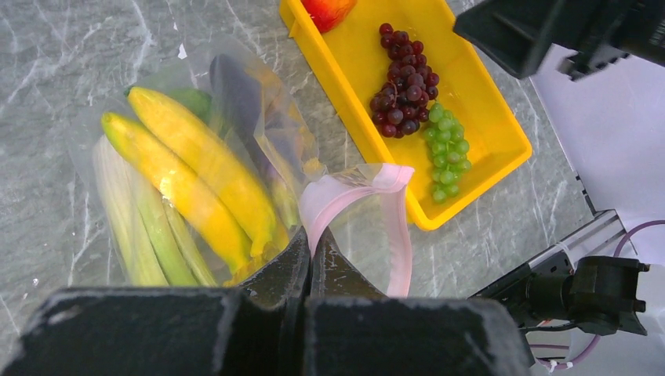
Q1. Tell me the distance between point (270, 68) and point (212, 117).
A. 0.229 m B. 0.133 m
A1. B

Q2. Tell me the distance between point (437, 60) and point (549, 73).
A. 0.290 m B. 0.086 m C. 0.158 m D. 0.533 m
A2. A

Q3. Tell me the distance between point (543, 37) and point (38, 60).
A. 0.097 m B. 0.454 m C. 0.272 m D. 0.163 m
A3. B

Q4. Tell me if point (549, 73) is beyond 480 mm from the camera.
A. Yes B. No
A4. A

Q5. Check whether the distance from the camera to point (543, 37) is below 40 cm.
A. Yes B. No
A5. A

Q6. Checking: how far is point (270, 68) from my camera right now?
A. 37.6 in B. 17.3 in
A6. B

